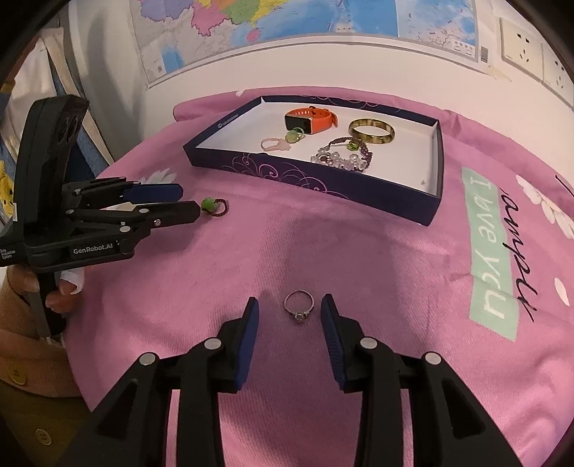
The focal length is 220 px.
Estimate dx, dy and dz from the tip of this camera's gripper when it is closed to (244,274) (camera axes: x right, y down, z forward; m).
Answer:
(-0.031, -0.018, 0.020)

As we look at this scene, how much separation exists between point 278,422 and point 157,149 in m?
0.468

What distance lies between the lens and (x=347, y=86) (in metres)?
0.305

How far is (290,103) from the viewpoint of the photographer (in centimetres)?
31.2

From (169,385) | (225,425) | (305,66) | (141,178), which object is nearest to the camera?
(169,385)

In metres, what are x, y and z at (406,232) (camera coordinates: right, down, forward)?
(0.091, -0.012, 0.153)

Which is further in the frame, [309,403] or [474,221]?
[474,221]

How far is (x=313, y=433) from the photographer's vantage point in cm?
8.1

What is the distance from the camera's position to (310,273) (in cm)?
14.4

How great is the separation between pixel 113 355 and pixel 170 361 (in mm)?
107

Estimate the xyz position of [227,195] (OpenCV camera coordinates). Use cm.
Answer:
(-6.1, -5.3, 21.0)

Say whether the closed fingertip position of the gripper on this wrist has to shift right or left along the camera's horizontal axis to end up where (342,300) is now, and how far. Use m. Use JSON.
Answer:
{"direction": "right", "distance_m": 0.032}

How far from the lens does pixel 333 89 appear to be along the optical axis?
313 millimetres

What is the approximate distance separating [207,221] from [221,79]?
0.448m

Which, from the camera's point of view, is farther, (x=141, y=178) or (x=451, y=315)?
(x=141, y=178)

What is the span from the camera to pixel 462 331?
9.8cm

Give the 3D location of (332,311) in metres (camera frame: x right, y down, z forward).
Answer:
(0.021, 0.030, 0.099)

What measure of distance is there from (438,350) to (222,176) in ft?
0.843

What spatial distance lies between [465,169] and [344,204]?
178 millimetres

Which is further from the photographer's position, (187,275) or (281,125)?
(281,125)

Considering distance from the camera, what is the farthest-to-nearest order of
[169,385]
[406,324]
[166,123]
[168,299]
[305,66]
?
[166,123]
[305,66]
[168,299]
[406,324]
[169,385]

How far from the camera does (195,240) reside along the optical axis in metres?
0.177

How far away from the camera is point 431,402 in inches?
1.73

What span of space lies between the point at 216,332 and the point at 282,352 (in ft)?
0.141

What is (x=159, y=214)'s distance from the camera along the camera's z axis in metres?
0.138

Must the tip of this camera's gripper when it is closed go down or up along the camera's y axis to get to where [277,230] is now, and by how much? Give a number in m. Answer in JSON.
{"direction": "up", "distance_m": 0.051}

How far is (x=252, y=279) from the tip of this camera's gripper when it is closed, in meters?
0.034
